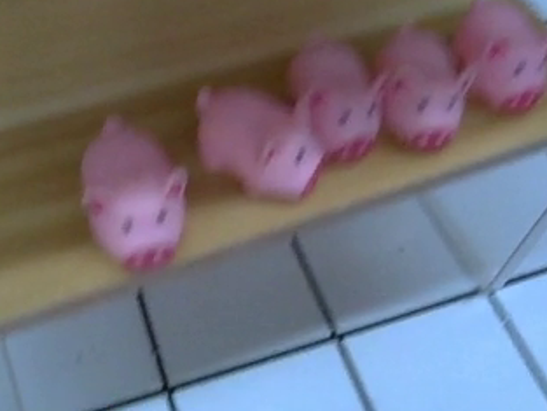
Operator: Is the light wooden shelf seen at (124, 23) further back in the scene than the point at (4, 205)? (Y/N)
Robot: Y.
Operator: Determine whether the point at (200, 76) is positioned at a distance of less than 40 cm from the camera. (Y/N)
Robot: Y.
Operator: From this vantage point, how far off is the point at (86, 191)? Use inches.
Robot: 8.7
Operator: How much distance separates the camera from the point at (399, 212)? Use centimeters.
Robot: 45.1
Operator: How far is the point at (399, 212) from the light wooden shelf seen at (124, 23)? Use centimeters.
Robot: 22.8
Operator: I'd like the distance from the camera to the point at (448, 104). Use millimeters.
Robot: 256
